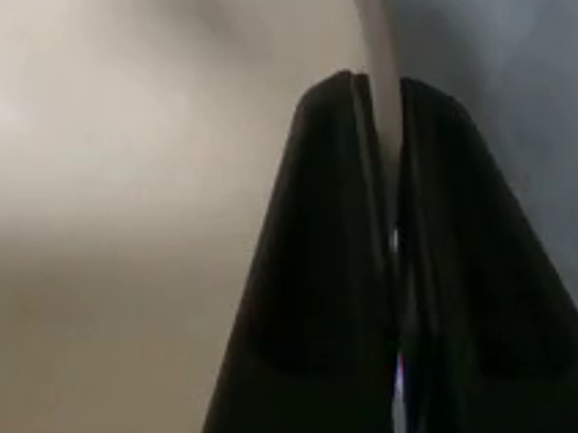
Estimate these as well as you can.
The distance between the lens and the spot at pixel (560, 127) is 591 millimeters.
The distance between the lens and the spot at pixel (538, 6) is 571 millimeters.
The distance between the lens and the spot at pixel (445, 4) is 593 millimeters.
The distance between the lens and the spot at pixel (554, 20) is 570 millimeters.
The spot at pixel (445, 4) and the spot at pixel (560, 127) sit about 113 millimeters from each other.
